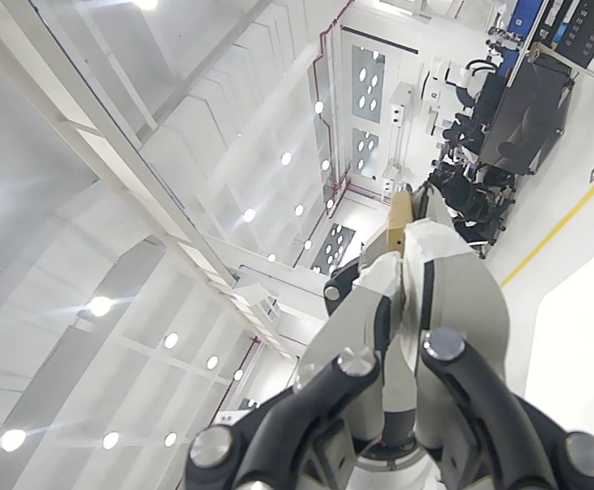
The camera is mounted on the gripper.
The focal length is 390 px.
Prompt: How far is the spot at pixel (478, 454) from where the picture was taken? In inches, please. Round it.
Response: 3 inches.

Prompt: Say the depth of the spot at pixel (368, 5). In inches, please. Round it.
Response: 245 inches.

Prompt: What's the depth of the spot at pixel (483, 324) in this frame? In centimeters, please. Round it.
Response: 10 centimeters.

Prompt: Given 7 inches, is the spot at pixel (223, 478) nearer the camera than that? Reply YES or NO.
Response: YES.

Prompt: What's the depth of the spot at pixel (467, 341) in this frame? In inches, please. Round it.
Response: 4 inches.

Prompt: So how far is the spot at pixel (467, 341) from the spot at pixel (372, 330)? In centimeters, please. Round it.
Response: 3 centimeters.

